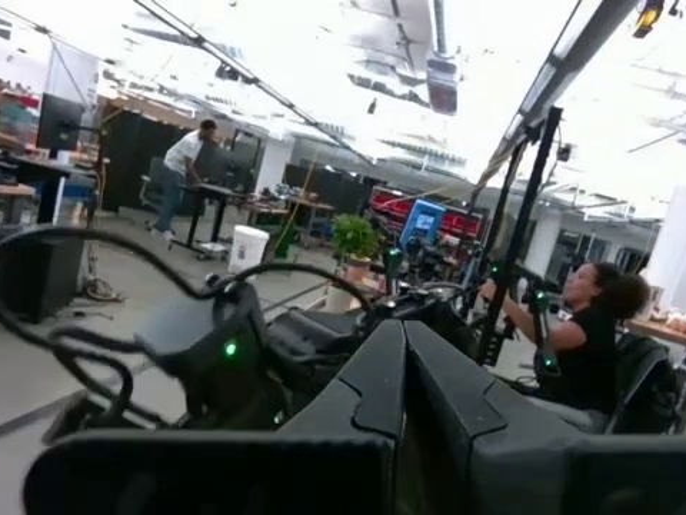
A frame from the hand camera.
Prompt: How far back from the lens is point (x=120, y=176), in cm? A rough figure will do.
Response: 590 cm

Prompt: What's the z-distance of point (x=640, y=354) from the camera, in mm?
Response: 1834 mm

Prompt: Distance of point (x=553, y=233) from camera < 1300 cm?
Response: yes

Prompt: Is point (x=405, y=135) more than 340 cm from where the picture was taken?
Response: yes

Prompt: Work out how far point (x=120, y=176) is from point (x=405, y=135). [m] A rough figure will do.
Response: 3.57 m

